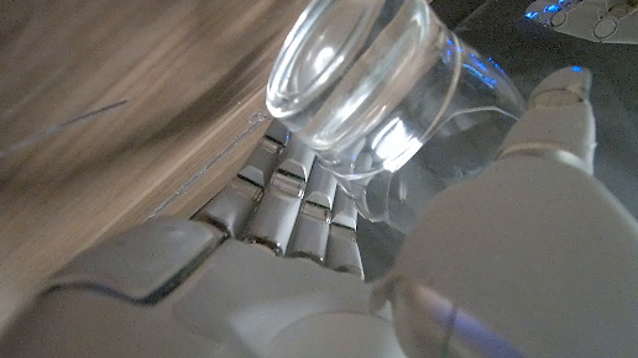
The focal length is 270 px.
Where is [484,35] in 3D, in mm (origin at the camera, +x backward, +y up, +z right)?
(-562, 268, 335)

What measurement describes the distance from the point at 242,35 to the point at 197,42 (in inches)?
1.01

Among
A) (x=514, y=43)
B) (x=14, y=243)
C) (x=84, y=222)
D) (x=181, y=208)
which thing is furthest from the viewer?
(x=514, y=43)

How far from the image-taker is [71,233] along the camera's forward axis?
0.16 metres

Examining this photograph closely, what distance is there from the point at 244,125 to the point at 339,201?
158mm

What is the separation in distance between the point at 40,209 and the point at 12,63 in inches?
3.25

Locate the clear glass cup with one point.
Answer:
(360,66)

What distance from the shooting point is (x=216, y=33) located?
112 mm

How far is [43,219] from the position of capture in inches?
5.05

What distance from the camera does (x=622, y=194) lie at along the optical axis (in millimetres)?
589

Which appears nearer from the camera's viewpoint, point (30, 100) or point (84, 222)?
point (30, 100)

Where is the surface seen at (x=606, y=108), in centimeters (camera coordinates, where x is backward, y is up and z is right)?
(-57.0, 13.8, 61.0)

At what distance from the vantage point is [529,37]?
559 millimetres

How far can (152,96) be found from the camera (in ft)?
0.37

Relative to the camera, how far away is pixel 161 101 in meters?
0.12

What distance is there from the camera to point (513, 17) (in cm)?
56.4

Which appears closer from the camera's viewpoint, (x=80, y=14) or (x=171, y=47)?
(x=80, y=14)

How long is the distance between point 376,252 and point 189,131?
478mm
